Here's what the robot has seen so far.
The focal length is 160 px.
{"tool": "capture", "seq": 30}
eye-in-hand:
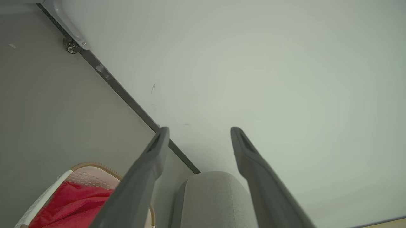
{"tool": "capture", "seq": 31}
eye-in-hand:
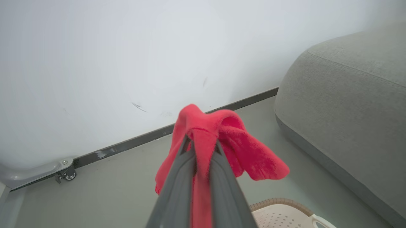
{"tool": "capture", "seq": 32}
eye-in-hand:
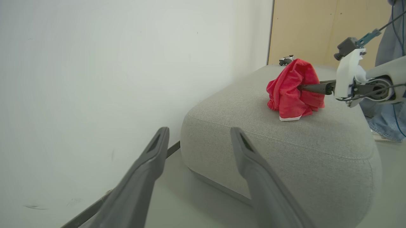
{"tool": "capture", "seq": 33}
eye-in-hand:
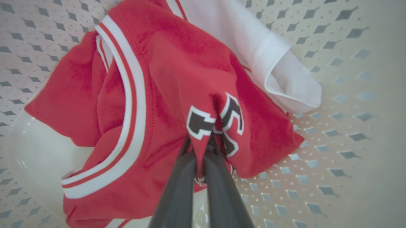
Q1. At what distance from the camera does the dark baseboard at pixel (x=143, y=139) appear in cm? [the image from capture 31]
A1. I'd estimate 67.2 centimetres.

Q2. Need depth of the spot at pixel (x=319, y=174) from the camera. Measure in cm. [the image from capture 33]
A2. It's 9.3 centimetres away.

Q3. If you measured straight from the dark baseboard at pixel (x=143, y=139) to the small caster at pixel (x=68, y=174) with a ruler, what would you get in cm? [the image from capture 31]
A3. They're about 29.5 centimetres apart.

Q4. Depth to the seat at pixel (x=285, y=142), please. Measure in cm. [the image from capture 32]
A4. 39.1 centimetres.

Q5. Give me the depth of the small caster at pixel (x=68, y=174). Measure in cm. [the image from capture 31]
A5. 55.8 centimetres.

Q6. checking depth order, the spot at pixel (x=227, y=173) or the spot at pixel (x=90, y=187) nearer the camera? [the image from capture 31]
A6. The spot at pixel (x=227, y=173) is closer to the camera.

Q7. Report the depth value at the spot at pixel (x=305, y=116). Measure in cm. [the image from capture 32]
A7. 43.1 centimetres.

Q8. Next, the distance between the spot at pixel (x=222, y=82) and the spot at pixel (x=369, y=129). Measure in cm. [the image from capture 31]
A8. approx 49.7 centimetres

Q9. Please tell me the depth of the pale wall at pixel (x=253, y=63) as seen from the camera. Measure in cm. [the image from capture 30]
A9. That's 71.1 centimetres.

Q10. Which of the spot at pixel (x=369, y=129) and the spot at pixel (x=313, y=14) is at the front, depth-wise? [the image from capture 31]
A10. The spot at pixel (x=369, y=129) is nearer the lens.

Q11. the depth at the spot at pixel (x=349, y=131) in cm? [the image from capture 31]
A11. The camera is 35.0 centimetres from the spot at pixel (x=349, y=131).

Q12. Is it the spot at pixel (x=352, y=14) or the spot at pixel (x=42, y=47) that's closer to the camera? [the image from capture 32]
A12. The spot at pixel (x=42, y=47) is the nearer one.

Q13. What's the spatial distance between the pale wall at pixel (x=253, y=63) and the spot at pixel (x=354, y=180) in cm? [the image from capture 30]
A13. Roughly 129.6 centimetres.

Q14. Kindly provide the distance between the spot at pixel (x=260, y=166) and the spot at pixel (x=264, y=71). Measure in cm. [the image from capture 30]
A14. Roughly 75.4 centimetres in a straight line.

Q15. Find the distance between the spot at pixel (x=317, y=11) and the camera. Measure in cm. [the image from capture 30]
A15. I'd say 58.7 centimetres.

